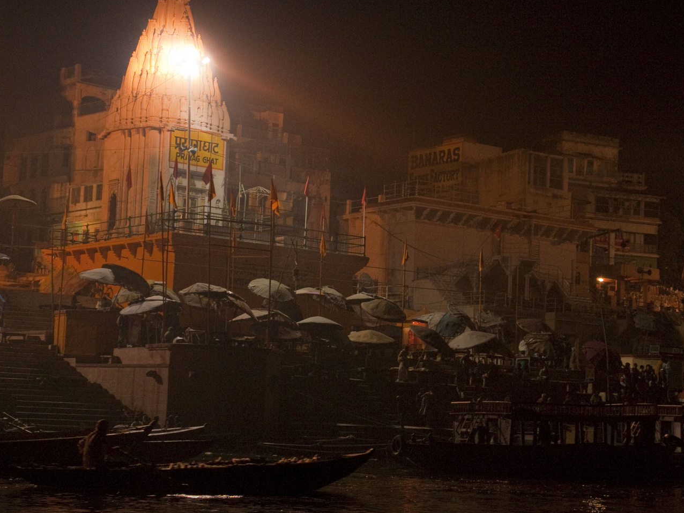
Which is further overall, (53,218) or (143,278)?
(53,218)

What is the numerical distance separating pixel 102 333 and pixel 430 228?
1072 inches

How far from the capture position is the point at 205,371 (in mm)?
33905

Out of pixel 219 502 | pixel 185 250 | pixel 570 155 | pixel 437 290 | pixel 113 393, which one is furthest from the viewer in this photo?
pixel 570 155

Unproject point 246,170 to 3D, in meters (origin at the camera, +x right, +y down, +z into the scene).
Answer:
(-6.35, -5.72, 75.33)

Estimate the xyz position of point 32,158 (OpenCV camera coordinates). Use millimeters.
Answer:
(-20095, -6371, 72941)

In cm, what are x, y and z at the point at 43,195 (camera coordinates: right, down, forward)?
(-1910, -388, 7195)

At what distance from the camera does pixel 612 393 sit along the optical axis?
44.1 m

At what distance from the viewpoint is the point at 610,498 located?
26.7 m

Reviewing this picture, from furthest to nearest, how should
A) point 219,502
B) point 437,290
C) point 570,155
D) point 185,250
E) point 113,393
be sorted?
point 570,155
point 437,290
point 185,250
point 113,393
point 219,502

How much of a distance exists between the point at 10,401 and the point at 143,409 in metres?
4.08

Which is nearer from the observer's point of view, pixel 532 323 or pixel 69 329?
pixel 69 329

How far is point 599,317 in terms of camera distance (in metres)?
63.2

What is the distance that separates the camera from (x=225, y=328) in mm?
42157

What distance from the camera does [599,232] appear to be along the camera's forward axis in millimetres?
74018

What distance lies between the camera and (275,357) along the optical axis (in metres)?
35.3

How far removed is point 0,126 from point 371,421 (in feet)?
154

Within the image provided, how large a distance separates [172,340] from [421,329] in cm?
1044

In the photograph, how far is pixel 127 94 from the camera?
53.9 metres

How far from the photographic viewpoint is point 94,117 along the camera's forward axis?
70.3 metres

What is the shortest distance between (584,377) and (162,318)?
1835cm

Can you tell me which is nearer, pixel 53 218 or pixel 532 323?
pixel 532 323

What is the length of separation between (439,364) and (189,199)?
616 inches
